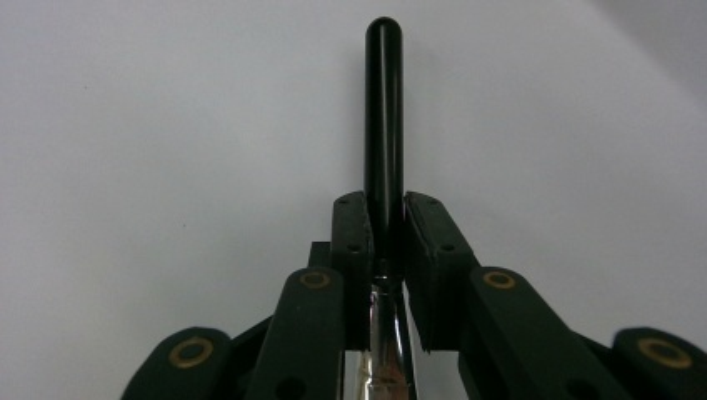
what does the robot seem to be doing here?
it seems to be gripping and holding a slim black and silver object.

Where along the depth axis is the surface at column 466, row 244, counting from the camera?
7.5 cm

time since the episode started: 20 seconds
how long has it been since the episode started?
it's been 20 seconds since the episode started.

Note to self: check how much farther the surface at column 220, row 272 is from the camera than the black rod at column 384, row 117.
2.9 cm

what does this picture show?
a black two-fingered gripper is holding a slim object with a glossy black rounded end and a shiny silver part, against a plain light grey background.

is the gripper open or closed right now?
it's closed around an object between its fingers.

